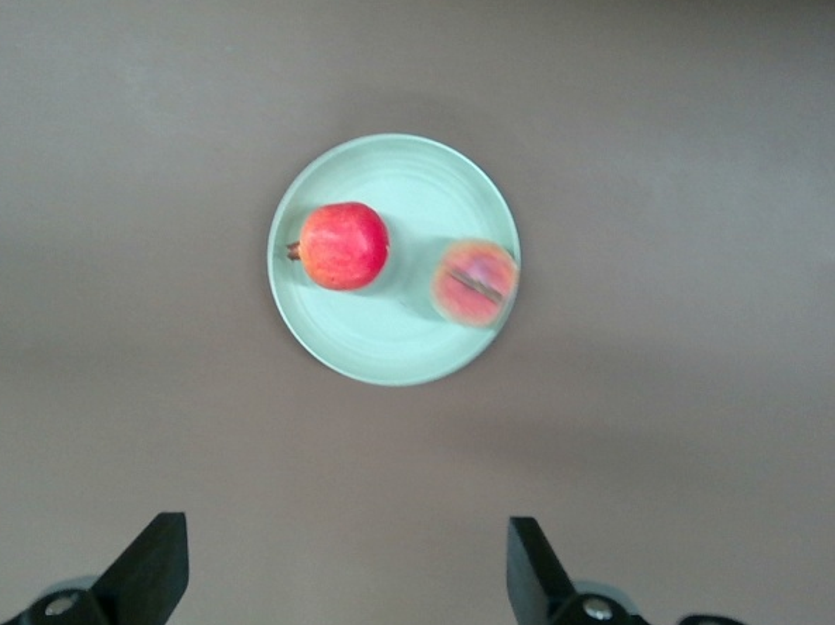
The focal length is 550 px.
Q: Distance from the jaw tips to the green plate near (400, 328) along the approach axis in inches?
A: ~14.4 in.
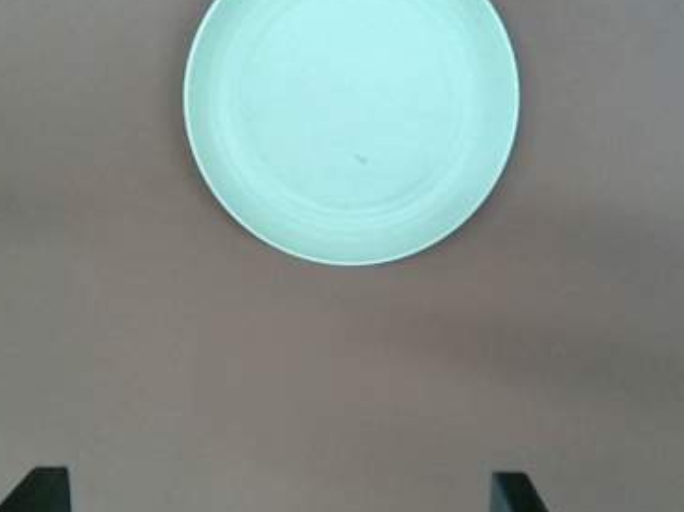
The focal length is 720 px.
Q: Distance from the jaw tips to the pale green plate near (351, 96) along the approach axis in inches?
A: ~13.8 in.
